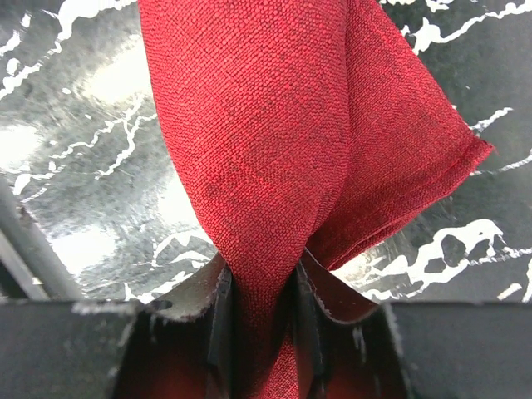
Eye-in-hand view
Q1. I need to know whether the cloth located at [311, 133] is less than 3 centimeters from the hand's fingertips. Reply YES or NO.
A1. NO

